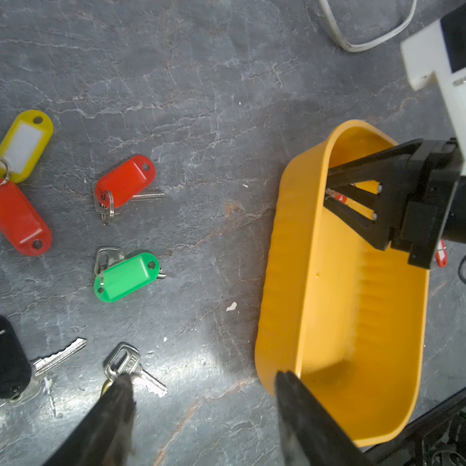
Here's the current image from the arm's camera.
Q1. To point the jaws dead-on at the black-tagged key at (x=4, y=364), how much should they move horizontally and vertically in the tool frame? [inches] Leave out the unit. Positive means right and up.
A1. (-4.8, -1.9)

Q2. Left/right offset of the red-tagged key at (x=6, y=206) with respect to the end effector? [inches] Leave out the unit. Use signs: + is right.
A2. -4.7

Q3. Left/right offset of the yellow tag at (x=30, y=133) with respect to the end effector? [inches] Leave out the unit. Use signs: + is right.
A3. -4.3

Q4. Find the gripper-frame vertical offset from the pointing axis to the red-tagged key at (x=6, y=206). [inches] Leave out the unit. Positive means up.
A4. 1.3

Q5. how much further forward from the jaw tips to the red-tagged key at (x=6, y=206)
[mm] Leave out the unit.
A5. 84

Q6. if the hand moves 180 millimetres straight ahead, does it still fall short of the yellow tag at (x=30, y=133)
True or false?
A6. False.

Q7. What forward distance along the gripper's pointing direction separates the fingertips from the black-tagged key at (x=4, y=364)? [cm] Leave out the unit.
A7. 4.5

